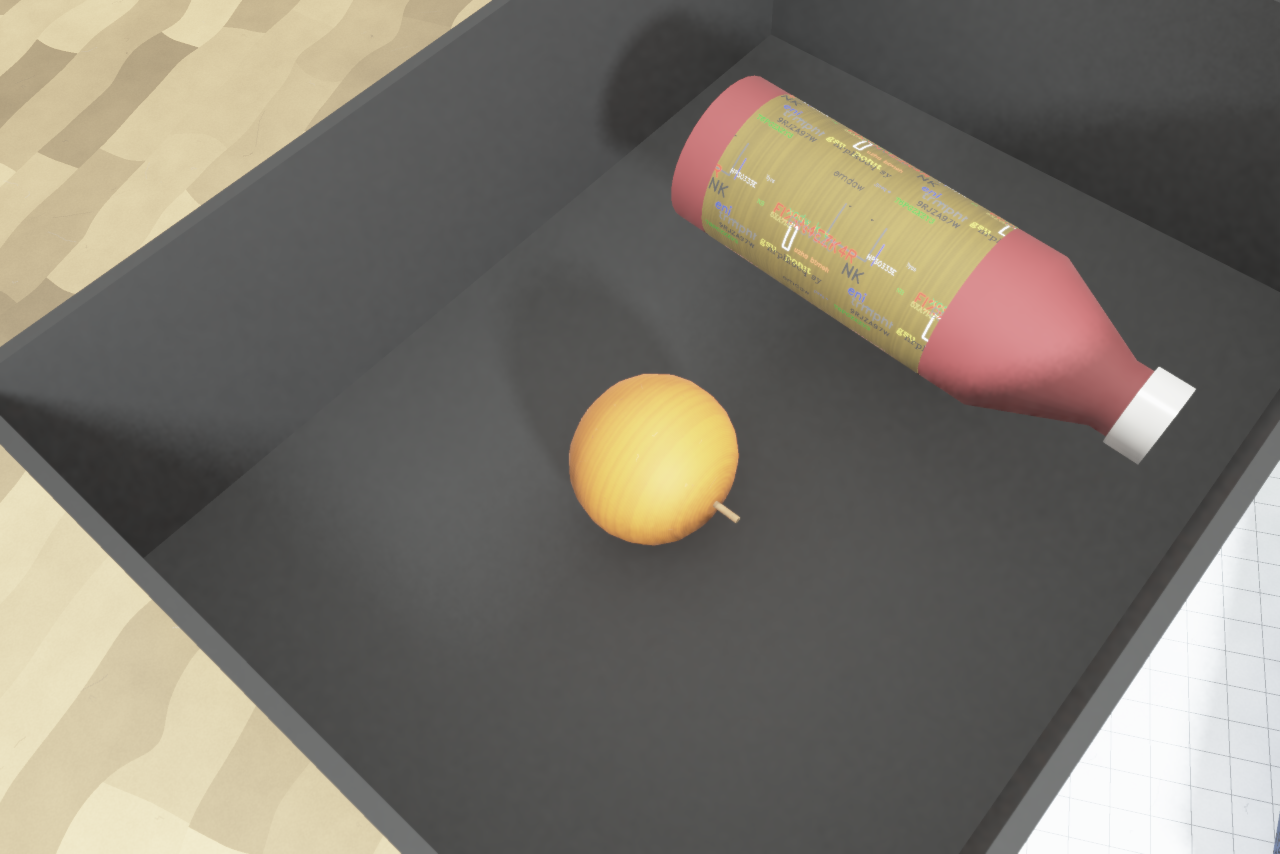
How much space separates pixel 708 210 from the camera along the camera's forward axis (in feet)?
1.337

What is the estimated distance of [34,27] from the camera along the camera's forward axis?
1.977ft

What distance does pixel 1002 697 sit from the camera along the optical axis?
1.244ft

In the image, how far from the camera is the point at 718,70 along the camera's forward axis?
0.550 meters

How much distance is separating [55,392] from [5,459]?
0.131m

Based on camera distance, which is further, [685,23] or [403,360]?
[685,23]

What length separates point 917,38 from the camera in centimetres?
50.8

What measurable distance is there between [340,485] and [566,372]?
101 millimetres

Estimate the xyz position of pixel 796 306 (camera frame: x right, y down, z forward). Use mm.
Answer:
(67, -51, 474)

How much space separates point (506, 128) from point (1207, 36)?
0.268 meters

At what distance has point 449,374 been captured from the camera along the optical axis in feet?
1.516

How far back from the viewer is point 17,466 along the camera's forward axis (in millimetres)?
450

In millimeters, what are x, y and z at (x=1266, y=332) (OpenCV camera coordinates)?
(257, -39, 457)

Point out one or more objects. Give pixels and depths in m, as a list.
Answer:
- bottle [915,267]: 0.367 m

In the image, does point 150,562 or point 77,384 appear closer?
point 77,384

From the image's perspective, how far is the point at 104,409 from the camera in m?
0.366

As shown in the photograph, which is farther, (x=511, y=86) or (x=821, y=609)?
(x=511, y=86)

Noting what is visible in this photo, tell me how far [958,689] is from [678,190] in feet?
0.668
